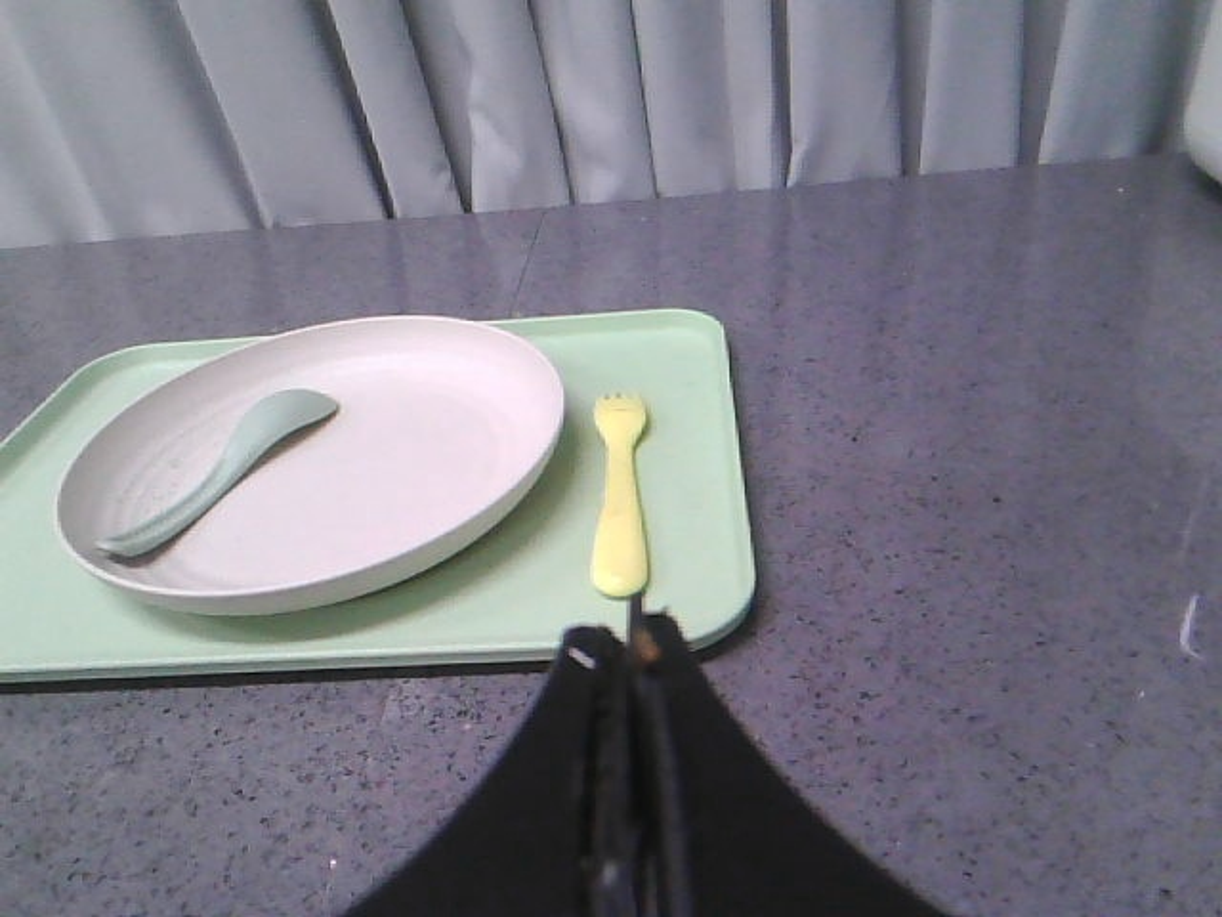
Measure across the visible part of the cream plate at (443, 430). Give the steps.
True span: about 21.7 cm
Edge pixels: (59, 530), (563, 404)
Span in the image = sqrt((563 - 59)^2 + (530 - 404)^2) = 520 px
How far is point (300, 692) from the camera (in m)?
0.343
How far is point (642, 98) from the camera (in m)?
0.737
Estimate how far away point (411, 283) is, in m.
0.658
